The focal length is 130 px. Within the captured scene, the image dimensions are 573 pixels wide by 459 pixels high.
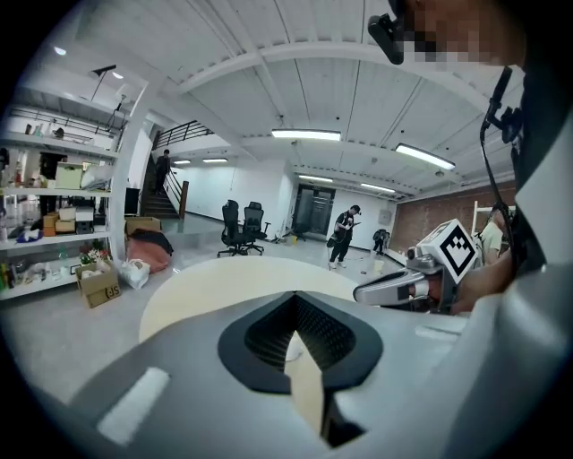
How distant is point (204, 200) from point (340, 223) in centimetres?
475.3

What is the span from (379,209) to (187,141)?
24.999 feet

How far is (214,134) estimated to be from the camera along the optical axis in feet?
11.264

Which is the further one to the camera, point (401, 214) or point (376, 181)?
point (401, 214)

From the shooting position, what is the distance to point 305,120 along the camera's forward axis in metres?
2.185

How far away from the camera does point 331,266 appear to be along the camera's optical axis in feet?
10.427

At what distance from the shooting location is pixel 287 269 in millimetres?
846

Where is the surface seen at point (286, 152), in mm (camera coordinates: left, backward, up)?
(136, -3748, 2237)

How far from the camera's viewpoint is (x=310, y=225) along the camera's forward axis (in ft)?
16.941

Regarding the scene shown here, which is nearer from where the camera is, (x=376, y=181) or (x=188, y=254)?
(x=188, y=254)

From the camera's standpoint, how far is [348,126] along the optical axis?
2.078m

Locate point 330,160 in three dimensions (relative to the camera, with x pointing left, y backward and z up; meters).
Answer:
(-1.171, -3.721, 2.021)

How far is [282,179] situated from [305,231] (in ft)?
6.916

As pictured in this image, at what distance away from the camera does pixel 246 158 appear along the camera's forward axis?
4.199 metres

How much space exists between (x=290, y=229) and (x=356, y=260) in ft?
8.754

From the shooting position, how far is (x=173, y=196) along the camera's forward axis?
3977 mm

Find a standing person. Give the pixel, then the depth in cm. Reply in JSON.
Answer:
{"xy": [343, 234], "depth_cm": 312.0}
